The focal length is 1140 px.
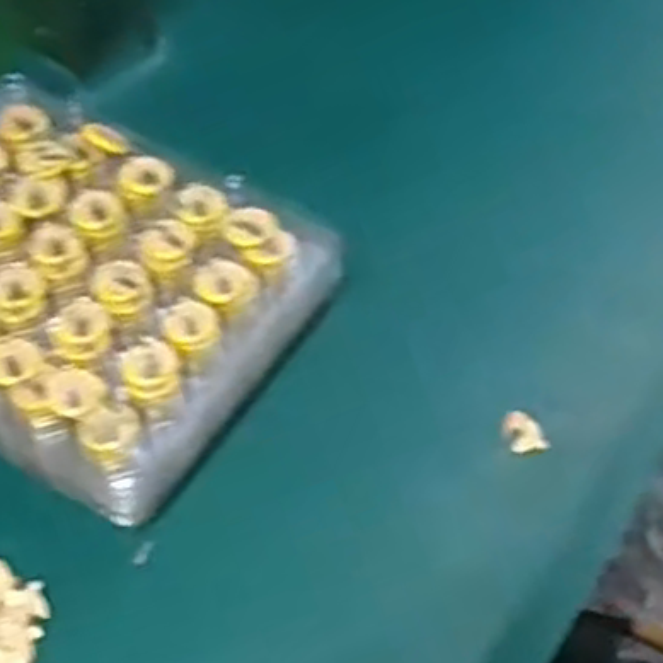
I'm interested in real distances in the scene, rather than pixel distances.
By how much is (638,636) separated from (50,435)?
0.312 meters

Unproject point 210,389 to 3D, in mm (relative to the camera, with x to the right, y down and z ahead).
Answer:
(-46, 22, 436)

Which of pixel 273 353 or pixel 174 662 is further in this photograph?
pixel 273 353

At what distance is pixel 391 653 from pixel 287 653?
37 mm

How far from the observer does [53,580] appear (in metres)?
0.403

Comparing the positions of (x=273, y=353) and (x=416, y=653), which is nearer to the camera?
(x=416, y=653)

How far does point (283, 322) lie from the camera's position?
1.509 ft

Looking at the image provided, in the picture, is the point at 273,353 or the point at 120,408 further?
the point at 273,353

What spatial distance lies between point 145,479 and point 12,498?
5.0cm

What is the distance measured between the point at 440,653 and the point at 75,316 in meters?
0.184

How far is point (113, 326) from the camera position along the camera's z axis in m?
0.430

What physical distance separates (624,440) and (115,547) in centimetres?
20.0

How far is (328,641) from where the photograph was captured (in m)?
0.405

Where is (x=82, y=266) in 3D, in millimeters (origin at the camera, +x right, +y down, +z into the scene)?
(-97, -25, 449)

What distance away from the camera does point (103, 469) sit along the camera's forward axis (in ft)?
1.342

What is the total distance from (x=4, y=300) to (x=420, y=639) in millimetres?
201

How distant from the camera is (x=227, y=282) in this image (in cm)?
44.1

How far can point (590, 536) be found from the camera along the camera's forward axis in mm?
424

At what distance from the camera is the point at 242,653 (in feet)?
1.301

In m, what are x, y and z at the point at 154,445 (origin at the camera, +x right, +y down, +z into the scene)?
(-0.065, 0.042, 0.419)

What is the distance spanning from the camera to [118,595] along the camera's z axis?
0.401m
